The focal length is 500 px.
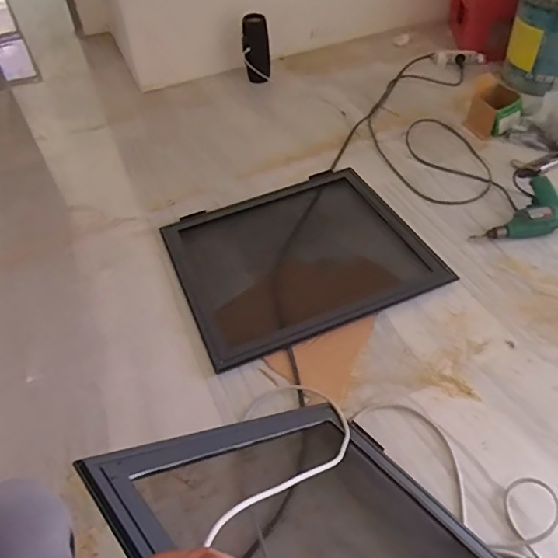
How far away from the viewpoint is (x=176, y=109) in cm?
181.6

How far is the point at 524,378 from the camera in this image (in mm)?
964

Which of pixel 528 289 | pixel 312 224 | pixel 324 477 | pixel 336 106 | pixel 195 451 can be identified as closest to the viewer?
pixel 195 451

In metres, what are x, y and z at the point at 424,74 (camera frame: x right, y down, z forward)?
(0.598, -0.837, 2.055)

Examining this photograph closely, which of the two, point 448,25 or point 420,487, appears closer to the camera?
point 420,487

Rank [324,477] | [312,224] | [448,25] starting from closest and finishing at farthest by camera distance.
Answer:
[324,477] → [312,224] → [448,25]

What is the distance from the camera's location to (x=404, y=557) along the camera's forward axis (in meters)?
0.748

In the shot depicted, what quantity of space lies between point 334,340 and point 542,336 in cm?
42.9

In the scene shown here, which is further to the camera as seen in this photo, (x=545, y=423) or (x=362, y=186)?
(x=362, y=186)

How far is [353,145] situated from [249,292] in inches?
30.46

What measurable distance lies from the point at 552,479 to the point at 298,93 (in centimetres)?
168.8

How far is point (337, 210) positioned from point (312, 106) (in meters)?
0.775

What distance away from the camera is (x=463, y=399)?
0.947 m

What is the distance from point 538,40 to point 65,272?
172.8cm

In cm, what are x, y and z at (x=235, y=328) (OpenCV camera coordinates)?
(-9.4, 10.7, 108.9)

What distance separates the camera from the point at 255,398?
96.1cm

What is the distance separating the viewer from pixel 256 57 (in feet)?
6.896

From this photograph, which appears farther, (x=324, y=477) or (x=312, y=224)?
(x=312, y=224)

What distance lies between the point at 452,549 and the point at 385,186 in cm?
99.8

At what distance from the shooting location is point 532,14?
1.711m

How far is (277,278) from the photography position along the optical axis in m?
1.179

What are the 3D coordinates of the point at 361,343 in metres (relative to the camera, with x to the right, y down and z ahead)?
(0.174, 0.134, 1.051)

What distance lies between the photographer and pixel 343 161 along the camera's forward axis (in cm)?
160.6
